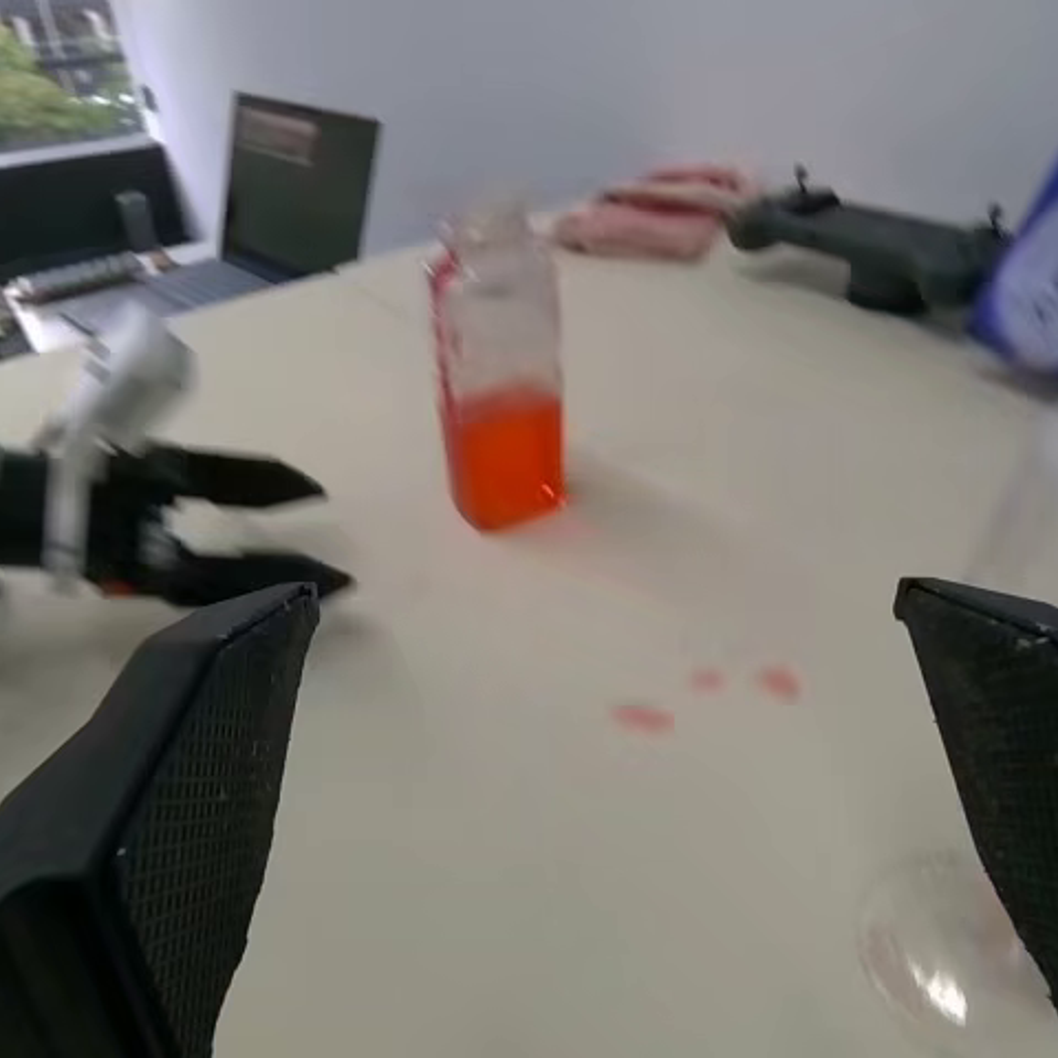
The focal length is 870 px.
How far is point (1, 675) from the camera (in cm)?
38.4
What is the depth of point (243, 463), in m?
0.434
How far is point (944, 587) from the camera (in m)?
0.096
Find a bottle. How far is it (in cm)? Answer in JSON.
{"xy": [492, 276], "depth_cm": 38.9}
